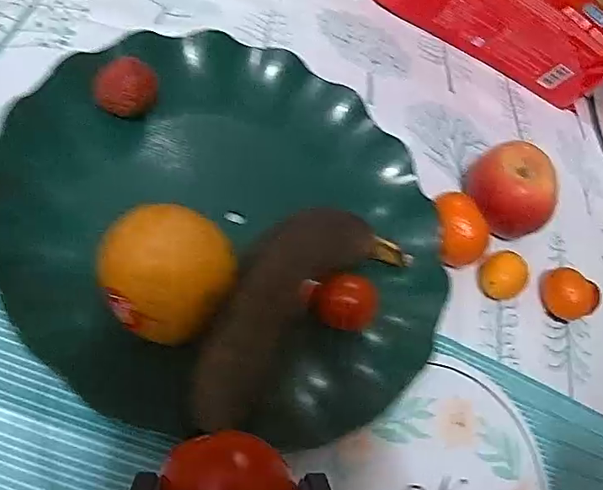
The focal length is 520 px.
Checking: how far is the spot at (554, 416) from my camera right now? 31.4 cm
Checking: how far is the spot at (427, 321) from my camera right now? 26.4 cm
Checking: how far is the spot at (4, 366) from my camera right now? 18.6 cm
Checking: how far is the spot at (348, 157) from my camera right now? 31.4 cm
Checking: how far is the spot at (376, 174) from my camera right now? 31.2 cm
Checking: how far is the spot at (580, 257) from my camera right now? 41.7 cm
